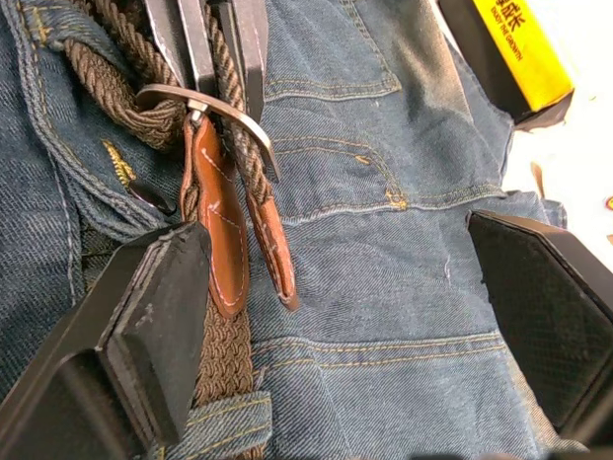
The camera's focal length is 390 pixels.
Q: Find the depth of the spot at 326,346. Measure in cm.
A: 16.5 cm
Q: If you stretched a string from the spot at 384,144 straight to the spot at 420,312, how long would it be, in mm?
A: 109 mm
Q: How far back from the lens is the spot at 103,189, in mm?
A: 113 mm
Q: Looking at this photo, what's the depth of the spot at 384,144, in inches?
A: 10.0 in
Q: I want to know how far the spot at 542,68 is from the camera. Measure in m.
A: 0.399 m
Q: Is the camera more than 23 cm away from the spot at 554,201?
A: Yes
